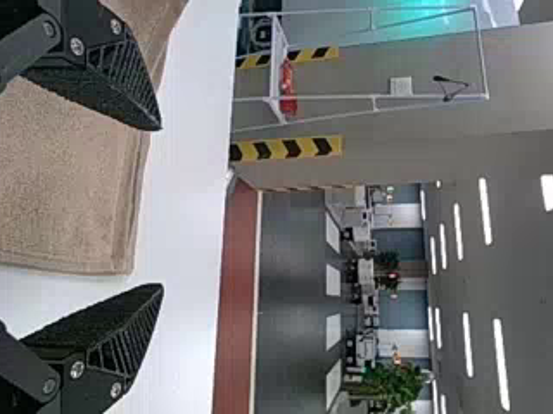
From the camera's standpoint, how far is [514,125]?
6.276 ft

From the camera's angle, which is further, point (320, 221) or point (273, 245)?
point (320, 221)

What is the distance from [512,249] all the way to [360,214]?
4346mm

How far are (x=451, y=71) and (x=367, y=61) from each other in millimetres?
499

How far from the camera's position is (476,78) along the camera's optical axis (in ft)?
6.663

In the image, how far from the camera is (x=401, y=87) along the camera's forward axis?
2149 mm

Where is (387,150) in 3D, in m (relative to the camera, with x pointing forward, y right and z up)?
(2.205, 0.670, 0.337)

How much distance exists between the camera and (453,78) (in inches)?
81.40

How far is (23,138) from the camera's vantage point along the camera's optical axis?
0.806ft

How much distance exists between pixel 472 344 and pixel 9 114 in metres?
8.370

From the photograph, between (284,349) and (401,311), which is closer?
(284,349)

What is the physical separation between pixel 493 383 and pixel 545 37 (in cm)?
566.4

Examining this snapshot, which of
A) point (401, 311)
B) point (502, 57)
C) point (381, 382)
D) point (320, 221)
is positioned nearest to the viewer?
point (502, 57)

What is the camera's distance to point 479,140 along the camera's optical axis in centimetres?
202.4

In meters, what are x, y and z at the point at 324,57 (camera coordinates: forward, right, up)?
(2.351, 0.303, 0.947)

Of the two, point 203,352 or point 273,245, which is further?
point 273,245

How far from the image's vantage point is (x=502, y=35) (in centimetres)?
204.4

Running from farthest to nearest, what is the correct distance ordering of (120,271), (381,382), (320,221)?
1. (381,382)
2. (320,221)
3. (120,271)

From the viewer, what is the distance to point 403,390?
26.188ft

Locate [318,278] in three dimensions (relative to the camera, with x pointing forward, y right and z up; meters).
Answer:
(5.801, 0.665, -1.112)

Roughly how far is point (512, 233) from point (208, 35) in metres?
5.359

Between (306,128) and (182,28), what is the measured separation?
184.8 centimetres

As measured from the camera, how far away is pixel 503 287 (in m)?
5.173
